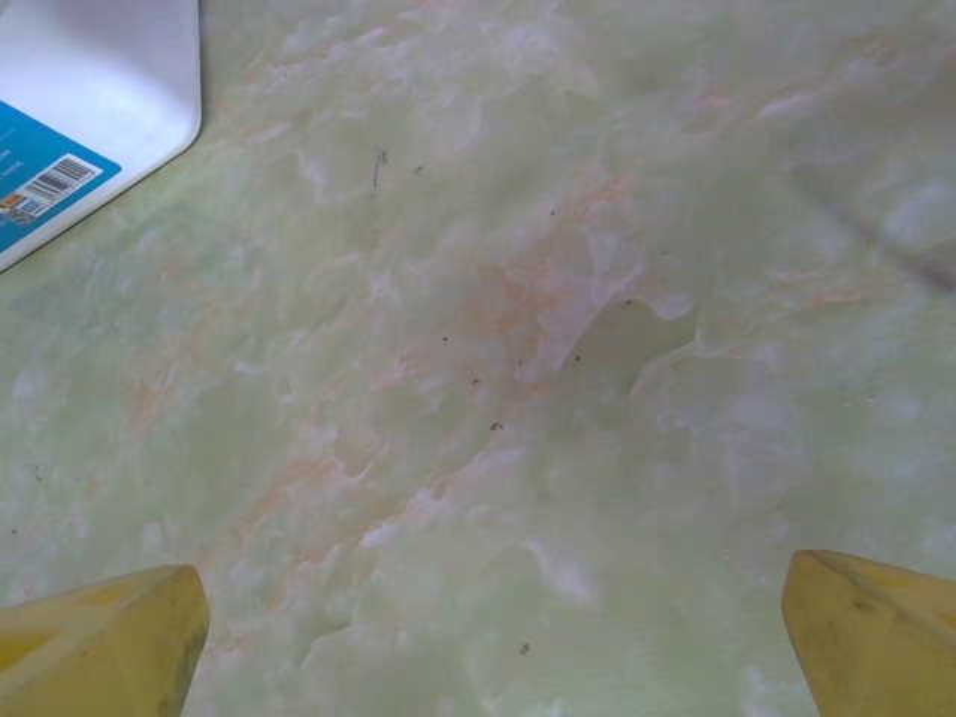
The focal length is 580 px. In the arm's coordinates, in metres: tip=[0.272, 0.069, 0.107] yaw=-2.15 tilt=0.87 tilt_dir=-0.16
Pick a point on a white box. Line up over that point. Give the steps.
White box: pixel (90, 90)
Where the gripper would land: (633, 574)
Error right in the picture ≈ -0.223 m
Error up in the picture ≈ 0.224 m
Picture right, in the arm's axes = (cos(yaw), sin(yaw)) = (cos(-2.15), sin(-2.15)) = (-0.547, -0.837)
Picture up, in the arm's axes = (-sin(yaw), cos(yaw)) = (0.837, -0.547)
Move = error right · picture right + error up · picture up = -0.223 · (-0.547, -0.837) + 0.224 · (0.837, -0.547) = (0.309, 0.064) m
Target = tip + move = (0.272, 0.069) + (0.309, 0.064) = (0.581, 0.133) m
Distance to move = √(0.309² + 0.064²) = 0.316 m
Lined up already (within 0.02 m)? 0.316 ≥ 0.02, so no
